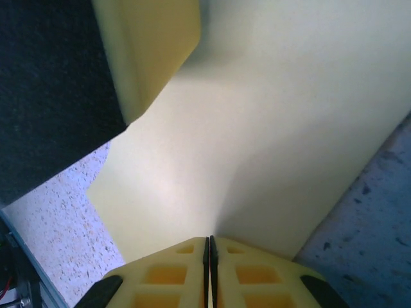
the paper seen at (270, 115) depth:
7.3 centimetres
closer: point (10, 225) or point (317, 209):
point (317, 209)
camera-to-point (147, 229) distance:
12.1 centimetres
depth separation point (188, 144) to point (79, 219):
8.7 centimetres
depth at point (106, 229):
15.6 centimetres
